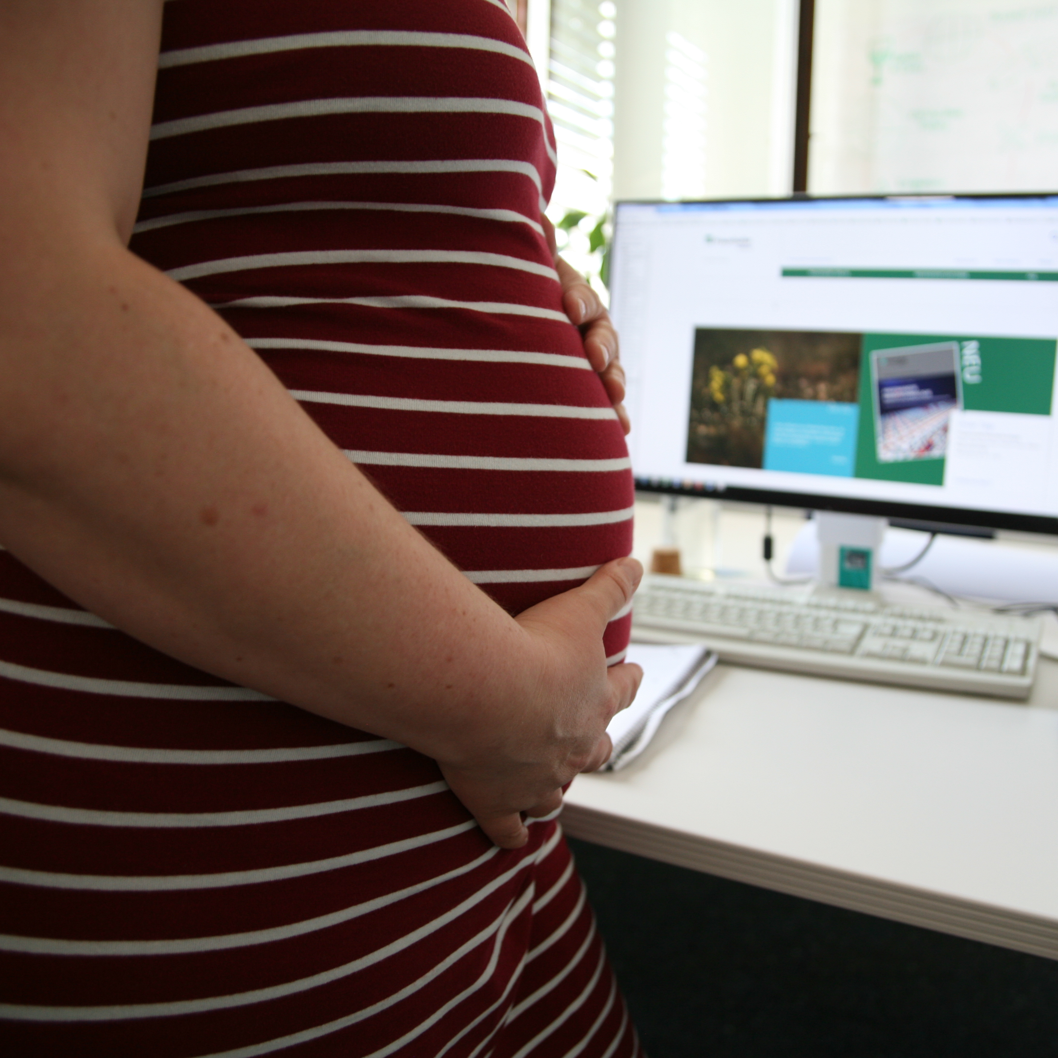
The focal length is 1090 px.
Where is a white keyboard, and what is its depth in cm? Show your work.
Location: (842, 635)
Edges: (632, 606), (1036, 660)
Apparent span = sqrt((1036 - 632)^2 + (660 - 606)^2) = 408 px
Real span: about 38.6 cm
Depth = focal length * real span / apparent span = 1090 * 38.6 / 408 = 103.1 cm
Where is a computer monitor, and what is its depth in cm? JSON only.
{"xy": [881, 354], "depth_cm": 110.5}
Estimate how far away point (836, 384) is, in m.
1.129
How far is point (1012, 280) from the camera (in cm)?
105.0
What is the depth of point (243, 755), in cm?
52.4
